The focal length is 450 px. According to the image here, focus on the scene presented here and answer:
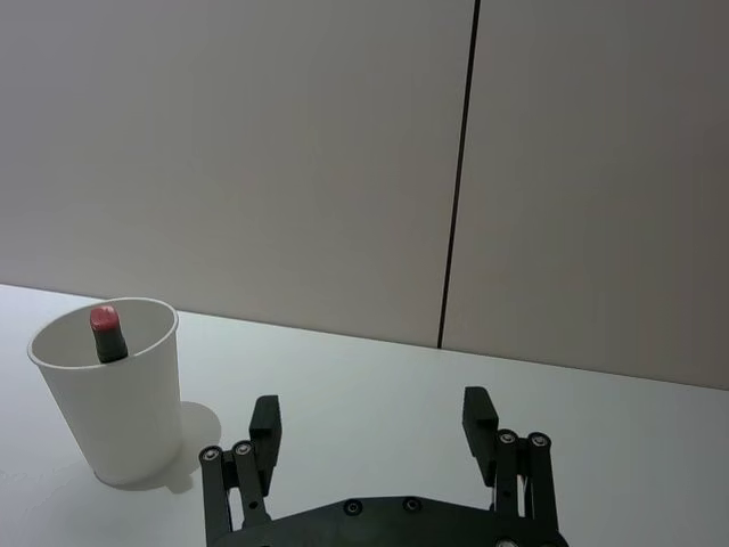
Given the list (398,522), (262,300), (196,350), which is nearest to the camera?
(398,522)

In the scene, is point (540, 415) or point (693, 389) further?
point (693, 389)

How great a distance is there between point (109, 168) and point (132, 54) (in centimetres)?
12.4

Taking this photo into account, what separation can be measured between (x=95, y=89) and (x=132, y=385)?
33.2 cm

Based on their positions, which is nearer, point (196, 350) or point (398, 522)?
point (398, 522)

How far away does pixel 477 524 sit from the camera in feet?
0.30

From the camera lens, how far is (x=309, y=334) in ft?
1.66

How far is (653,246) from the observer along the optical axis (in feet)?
1.30

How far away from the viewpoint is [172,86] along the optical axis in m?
0.43

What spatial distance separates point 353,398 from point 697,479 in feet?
0.92

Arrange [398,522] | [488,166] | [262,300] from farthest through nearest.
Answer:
[262,300] → [488,166] → [398,522]

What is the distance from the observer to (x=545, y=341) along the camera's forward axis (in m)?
0.46

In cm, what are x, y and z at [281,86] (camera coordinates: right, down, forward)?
(-7.3, -17.2, 40.8)

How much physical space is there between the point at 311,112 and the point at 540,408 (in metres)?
0.34

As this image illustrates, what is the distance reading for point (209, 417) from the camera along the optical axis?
384 millimetres

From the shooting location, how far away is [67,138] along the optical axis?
478 mm

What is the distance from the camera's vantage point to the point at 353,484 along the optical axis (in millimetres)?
328

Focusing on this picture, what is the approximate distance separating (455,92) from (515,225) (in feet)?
0.43

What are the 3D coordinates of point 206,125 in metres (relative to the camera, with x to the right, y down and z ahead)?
(-0.153, -0.146, 0.439)

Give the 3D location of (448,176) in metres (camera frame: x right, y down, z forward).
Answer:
(0.078, -0.090, 0.410)

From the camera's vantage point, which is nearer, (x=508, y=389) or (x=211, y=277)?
(x=508, y=389)

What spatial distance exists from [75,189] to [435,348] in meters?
0.44

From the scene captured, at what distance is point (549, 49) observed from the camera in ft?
1.15
